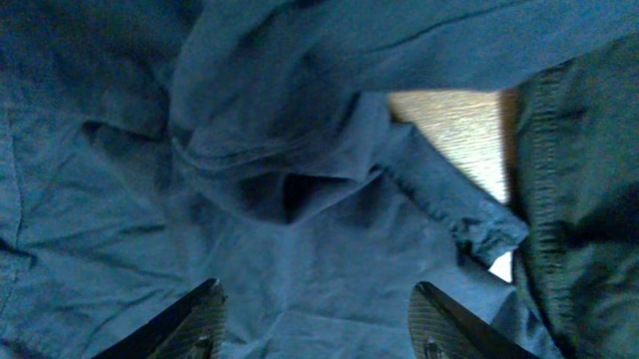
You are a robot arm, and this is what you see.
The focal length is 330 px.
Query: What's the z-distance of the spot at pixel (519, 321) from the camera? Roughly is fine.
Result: 22 centimetres
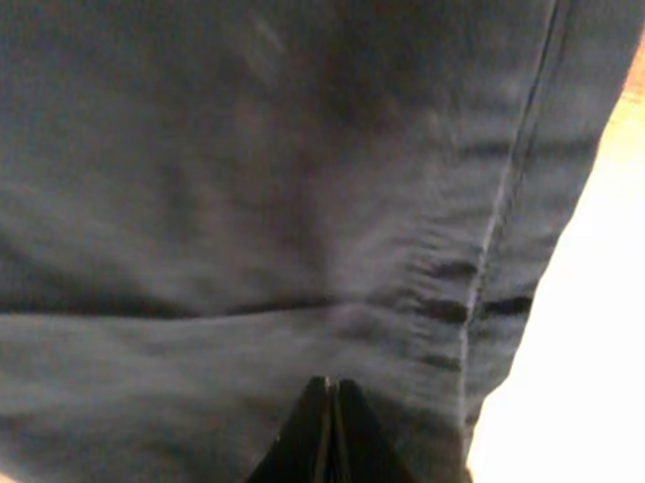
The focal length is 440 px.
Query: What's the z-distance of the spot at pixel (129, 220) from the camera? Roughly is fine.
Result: 13 centimetres
